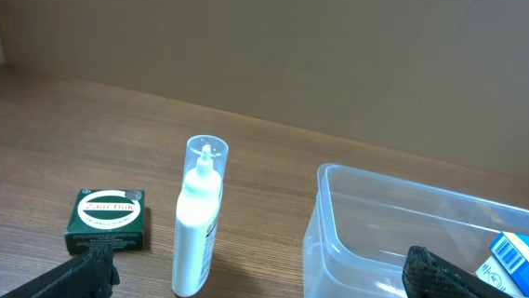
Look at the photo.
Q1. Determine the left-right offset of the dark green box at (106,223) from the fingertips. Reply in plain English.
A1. Taken left-right from the claw, the dark green box is located 0.141 m left.

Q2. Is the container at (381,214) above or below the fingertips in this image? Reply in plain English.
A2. In the image, the container at (381,214) is above the fingertips.

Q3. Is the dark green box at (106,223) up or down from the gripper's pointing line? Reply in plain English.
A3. To aim directly at the dark green box at (106,223), the end effector must shift, in its own frame, down.

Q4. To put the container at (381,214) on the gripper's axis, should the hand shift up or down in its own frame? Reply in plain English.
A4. In the end effector's frame, pointing straight at the container at (381,214) requires the gripper to move down.

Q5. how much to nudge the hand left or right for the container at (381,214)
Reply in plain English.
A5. The left-right offset of the container at (381,214) with respect to the end effector is 0.132 m right.

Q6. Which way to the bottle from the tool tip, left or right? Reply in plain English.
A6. The bottle is positioned to the gripper's left.

